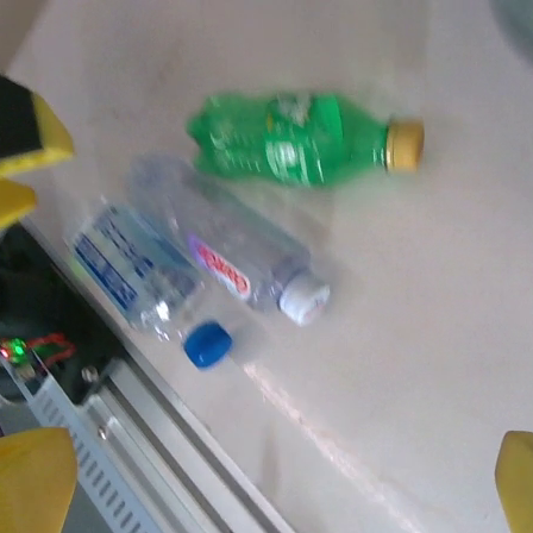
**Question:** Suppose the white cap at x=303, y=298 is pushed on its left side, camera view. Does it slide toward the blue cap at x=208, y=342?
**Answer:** no

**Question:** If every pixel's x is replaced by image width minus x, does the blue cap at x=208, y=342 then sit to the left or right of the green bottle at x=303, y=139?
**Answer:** right

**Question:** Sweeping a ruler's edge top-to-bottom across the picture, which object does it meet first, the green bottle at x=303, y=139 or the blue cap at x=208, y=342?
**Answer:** the green bottle

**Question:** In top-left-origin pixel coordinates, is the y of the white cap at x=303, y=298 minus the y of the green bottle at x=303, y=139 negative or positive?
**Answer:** positive

